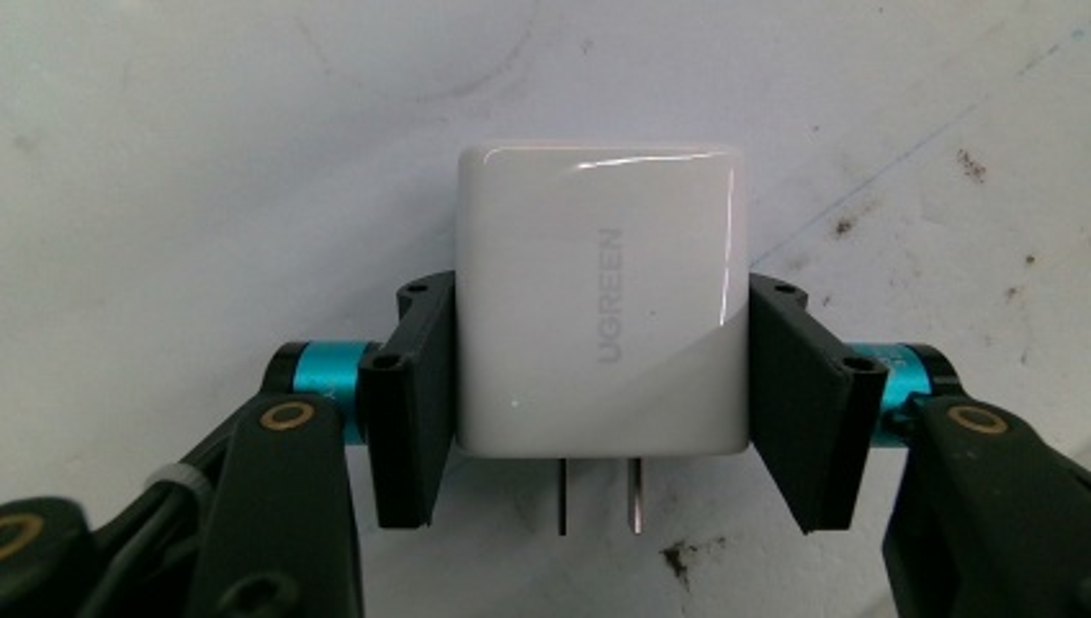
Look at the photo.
A gripper closing on the white charger plug needs an opening of about 41 mm.
Judging by eye, the white charger plug is 77 mm from the camera.
